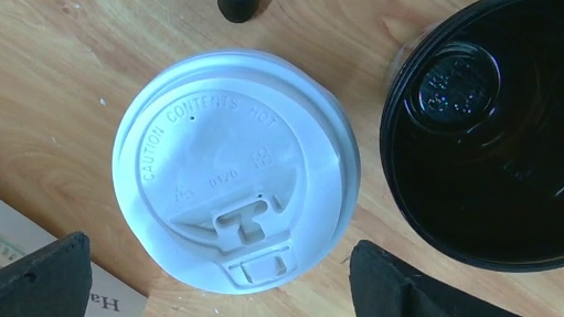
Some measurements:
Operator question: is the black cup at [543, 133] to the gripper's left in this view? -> No.
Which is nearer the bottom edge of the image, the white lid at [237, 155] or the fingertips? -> The fingertips.
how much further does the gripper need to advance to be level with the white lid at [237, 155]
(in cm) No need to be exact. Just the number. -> 3
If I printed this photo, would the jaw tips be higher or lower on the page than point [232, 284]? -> Higher.
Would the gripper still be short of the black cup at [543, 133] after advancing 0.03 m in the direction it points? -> Yes.
